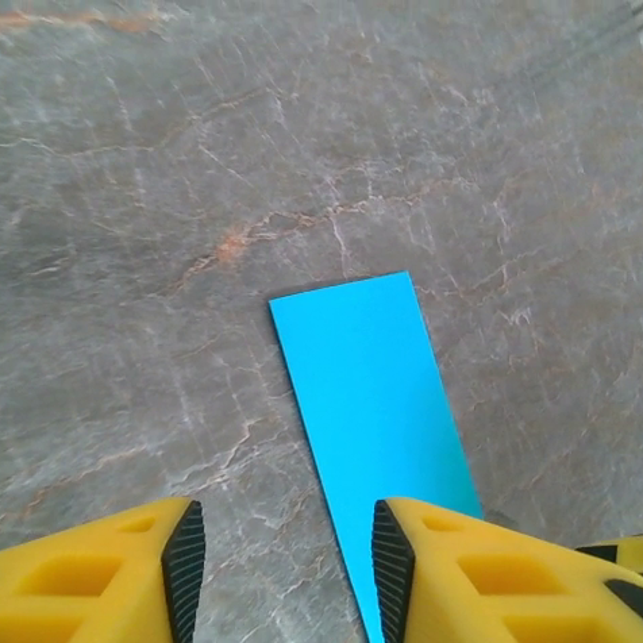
<question>Along the gripper's forward direction, how far do the fingertips have left to the sheet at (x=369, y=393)?</question>
<answer>0.139 metres</answer>
<question>The sheet on the left side of the tool?</question>
<answer>no</answer>
